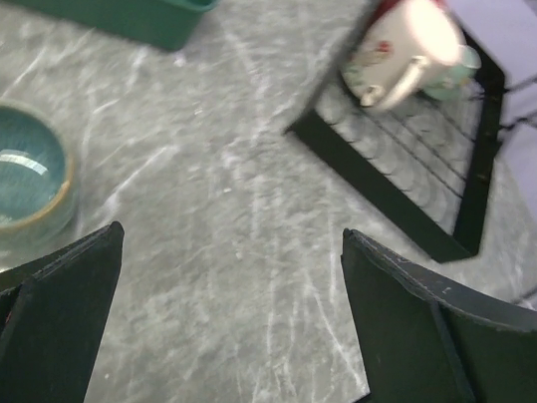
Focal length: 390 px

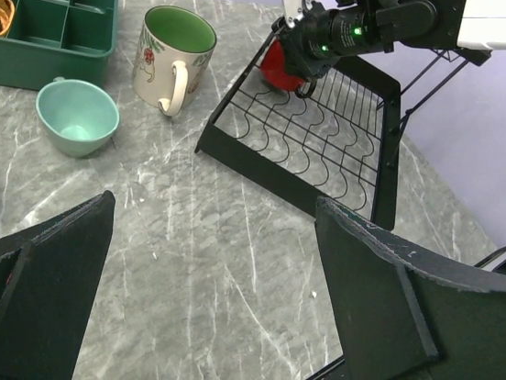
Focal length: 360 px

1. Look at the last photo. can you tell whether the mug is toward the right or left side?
left
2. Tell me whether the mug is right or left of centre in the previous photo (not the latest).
right
